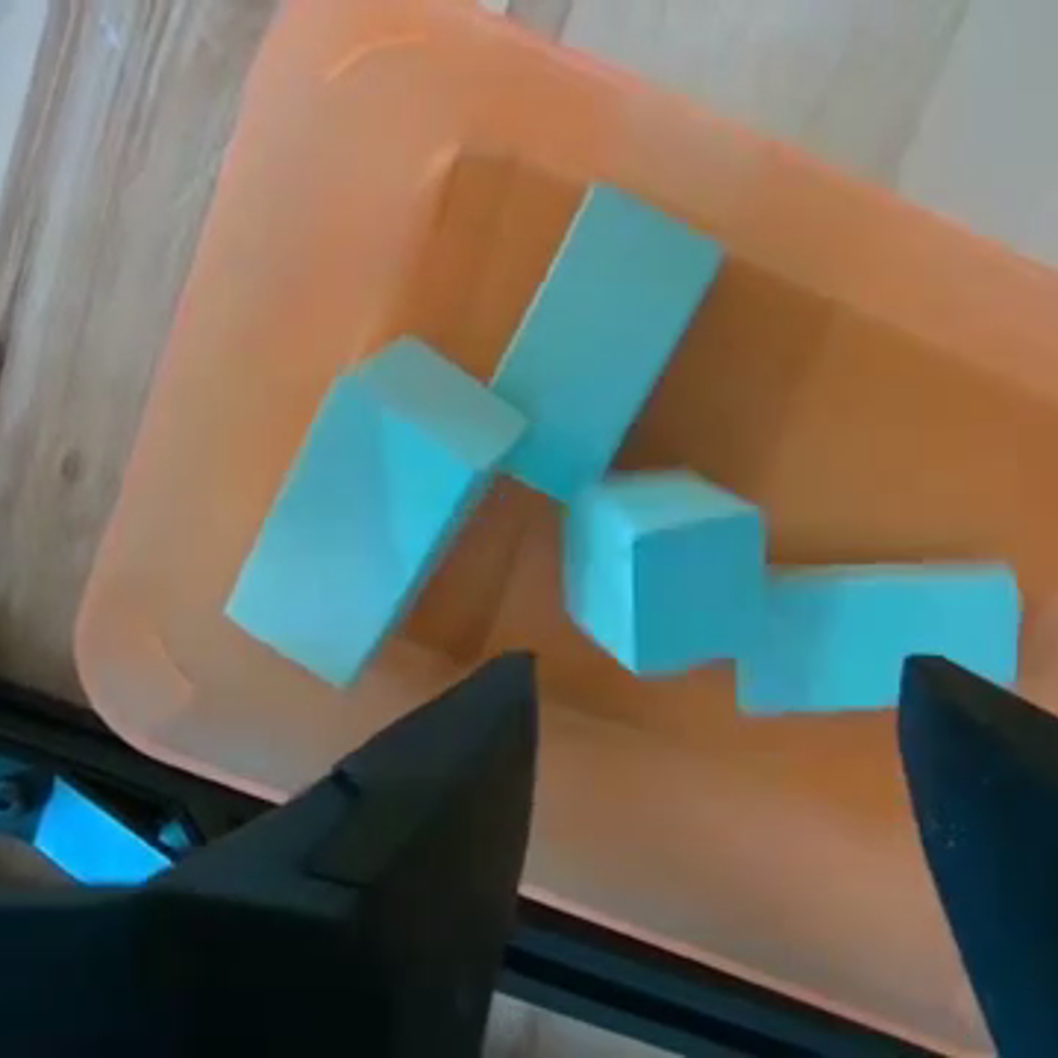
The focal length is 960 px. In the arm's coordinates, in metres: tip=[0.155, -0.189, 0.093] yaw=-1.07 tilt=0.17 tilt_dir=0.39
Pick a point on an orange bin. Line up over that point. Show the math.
Orange bin: pixel (260, 442)
Where the gripper would land: (694, 568)
Error right in the picture ≈ -0.096 m
Error up in the picture ≈ 0.023 m
Picture right, in the arm's axes = (cos(yaw), sin(yaw)) = (cos(-1.07), sin(-1.07)) = (0.480, -0.877)
Picture up, in the arm's axes = (-sin(yaw), cos(yaw)) = (0.877, 0.480)
Move = error right × picture right + error up × picture up = -0.096 × (0.480, -0.877) + 0.023 × (0.877, 0.480) = (-0.026, 0.095) m
Goal = tip + move = (0.155, -0.189) + (-0.026, 0.095) = (0.129, -0.094) m
Length of the move = √((-0.026)² + 0.095²) = 0.098 m
Lined up to begin with (within 0.02 m)? 0.098 ≥ 0.02, so no
